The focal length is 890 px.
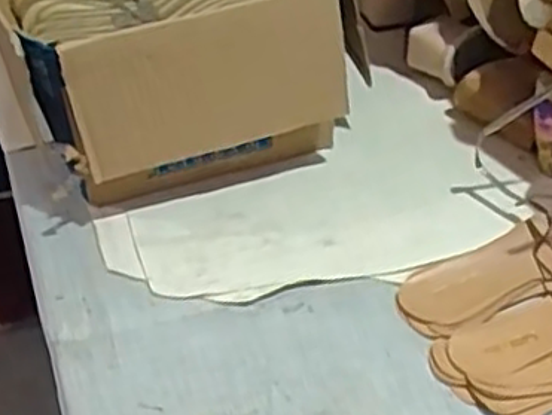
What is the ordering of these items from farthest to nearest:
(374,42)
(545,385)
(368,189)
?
(374,42) > (368,189) > (545,385)

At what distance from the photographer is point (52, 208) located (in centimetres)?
78.9

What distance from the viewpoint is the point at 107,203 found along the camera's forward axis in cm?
81.2

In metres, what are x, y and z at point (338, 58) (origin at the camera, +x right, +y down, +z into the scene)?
(0.052, -0.123, 0.751)

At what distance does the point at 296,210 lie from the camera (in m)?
0.795

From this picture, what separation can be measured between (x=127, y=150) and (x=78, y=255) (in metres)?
0.100

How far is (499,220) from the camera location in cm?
76.8

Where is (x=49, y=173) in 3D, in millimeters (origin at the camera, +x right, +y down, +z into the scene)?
(-208, -31, 816)

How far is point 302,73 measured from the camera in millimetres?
751

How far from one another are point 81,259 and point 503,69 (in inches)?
16.75

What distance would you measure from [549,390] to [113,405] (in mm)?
325

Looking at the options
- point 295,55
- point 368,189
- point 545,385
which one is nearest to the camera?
point 545,385

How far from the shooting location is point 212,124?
2.455 feet

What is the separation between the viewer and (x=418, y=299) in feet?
2.368

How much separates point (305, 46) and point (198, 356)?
267 mm

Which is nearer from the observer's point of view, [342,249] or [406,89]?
[342,249]

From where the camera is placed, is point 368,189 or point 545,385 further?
point 368,189

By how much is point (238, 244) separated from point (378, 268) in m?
0.121

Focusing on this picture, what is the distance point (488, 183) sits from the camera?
2.635 ft

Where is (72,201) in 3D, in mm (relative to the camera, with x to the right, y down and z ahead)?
(-181, -5, 786)

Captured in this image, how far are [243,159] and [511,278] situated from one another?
25.9 centimetres

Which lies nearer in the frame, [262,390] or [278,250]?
[262,390]

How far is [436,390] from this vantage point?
66.4 centimetres
